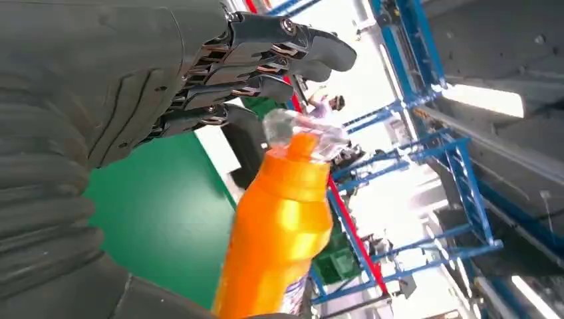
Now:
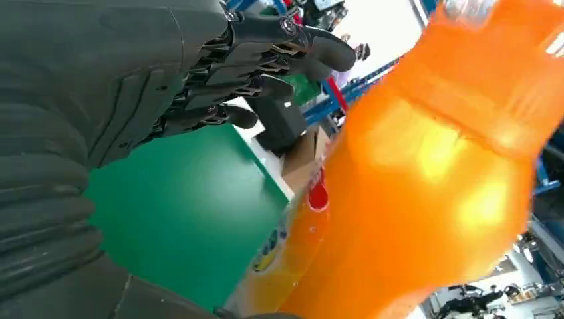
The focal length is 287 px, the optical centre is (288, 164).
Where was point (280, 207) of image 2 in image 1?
hidden
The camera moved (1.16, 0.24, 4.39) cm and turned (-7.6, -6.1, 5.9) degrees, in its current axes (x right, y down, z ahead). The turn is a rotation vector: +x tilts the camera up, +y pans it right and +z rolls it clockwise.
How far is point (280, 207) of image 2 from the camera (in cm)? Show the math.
In image 1: hidden, so can't triangulate
Depth ≈ 73.0 cm
